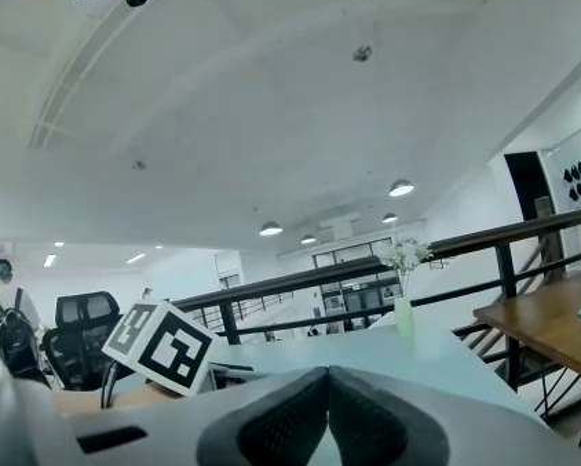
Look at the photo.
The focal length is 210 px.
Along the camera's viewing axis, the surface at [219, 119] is 2.9 m out.
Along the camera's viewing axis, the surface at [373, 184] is 5.2 m out.
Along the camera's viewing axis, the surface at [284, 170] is 4.4 m out.
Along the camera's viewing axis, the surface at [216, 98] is 2.5 m out.
